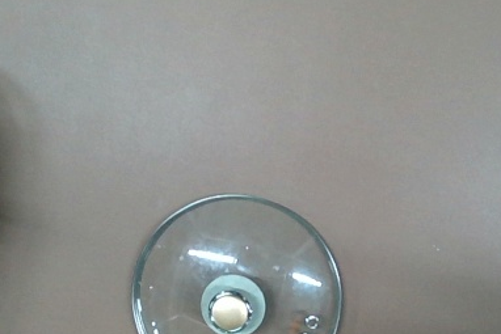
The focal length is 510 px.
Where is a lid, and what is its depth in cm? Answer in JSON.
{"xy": [238, 288], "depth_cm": 53.9}
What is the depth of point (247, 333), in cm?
54.6
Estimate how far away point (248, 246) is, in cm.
57.8
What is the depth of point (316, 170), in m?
0.56
